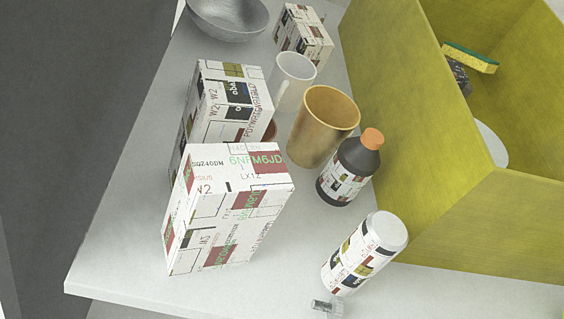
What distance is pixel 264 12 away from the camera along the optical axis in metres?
0.862

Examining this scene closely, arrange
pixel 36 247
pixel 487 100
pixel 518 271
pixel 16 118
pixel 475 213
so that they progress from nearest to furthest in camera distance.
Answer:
pixel 16 118, pixel 36 247, pixel 475 213, pixel 518 271, pixel 487 100

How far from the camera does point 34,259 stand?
1.636ft

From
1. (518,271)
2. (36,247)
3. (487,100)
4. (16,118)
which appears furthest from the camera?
(487,100)

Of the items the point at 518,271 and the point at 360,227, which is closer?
the point at 360,227

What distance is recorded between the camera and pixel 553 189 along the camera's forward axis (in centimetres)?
51.4

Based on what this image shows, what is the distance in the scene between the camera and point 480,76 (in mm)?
1108

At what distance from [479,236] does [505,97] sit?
0.551 m

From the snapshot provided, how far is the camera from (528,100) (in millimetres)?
950

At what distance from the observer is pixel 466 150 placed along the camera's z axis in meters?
0.526

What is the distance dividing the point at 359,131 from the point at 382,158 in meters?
0.108

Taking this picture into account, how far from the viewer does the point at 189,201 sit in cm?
41.7

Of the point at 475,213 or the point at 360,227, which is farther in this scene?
the point at 475,213

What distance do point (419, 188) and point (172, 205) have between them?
1.088 ft

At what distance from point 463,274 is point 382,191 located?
174 mm

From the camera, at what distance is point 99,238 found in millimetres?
505

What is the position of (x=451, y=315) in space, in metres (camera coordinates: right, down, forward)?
(0.238, 0.218, 0.612)

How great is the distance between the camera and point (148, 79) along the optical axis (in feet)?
3.323

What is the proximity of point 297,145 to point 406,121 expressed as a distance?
0.169 metres

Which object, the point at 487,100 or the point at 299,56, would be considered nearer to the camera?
the point at 299,56

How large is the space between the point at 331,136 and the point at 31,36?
401 mm

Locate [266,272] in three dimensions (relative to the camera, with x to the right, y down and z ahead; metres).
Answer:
(-0.020, 0.142, 0.553)

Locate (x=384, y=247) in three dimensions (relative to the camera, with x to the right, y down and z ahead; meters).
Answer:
(0.110, 0.095, 0.473)
